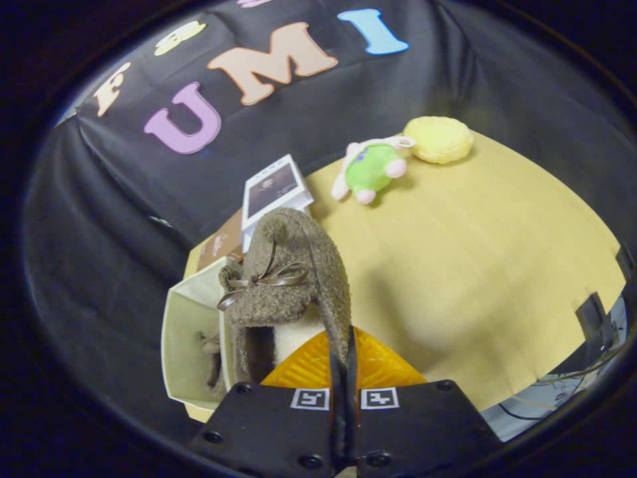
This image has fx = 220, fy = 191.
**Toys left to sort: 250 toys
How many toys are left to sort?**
250 toys

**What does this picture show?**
A gripper holds a fuzzy brown item with a bow over a pale open box on a yellow table, with plush toys nearby and colourful letters on a dark cloth behind.

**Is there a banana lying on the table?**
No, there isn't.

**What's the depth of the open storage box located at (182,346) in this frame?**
30.4 centimeters.

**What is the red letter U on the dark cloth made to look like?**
The letter U on the dark cloth is purple, not red.

